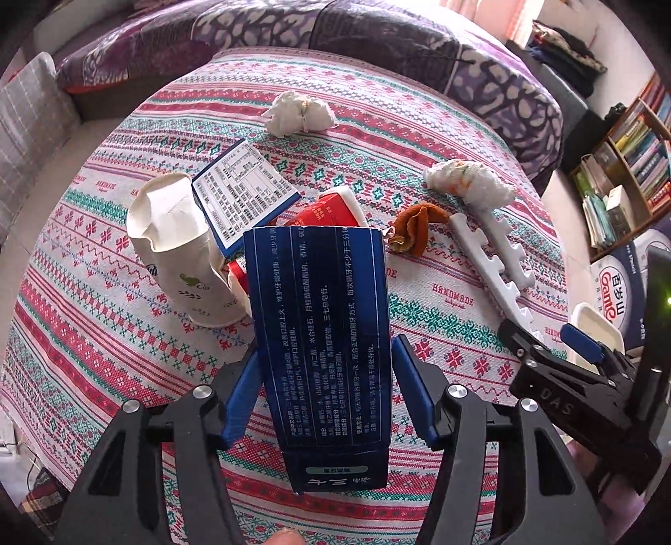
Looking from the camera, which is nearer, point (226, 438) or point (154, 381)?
point (226, 438)

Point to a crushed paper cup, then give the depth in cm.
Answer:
(180, 247), 9.3 cm

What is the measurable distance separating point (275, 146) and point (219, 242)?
12.8cm

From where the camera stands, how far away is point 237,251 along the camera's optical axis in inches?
5.53

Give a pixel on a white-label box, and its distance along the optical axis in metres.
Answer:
(243, 196), 0.150 metres

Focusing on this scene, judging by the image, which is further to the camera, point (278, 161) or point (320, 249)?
point (278, 161)

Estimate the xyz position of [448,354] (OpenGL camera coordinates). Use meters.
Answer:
(0.085, -0.056, -0.168)

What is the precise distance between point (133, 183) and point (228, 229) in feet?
0.50

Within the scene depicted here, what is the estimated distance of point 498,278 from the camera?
0.588 ft

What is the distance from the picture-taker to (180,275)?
0.333 ft

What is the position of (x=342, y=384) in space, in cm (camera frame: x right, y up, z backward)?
(0.5, -4.5, -10.3)

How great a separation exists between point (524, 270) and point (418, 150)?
6.45 inches

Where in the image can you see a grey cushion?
[29,125]

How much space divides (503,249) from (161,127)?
1.256ft

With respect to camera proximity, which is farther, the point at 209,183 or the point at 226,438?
the point at 209,183

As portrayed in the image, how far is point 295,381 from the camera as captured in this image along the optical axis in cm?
10.3

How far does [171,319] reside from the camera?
0.503 ft

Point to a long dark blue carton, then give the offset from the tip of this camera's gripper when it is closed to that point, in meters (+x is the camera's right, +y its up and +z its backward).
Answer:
(323, 335), offset (-0.003, 0.012, 0.029)

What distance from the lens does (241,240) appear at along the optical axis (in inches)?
5.46

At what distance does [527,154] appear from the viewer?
340 millimetres

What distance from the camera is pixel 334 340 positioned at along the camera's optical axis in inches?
4.02
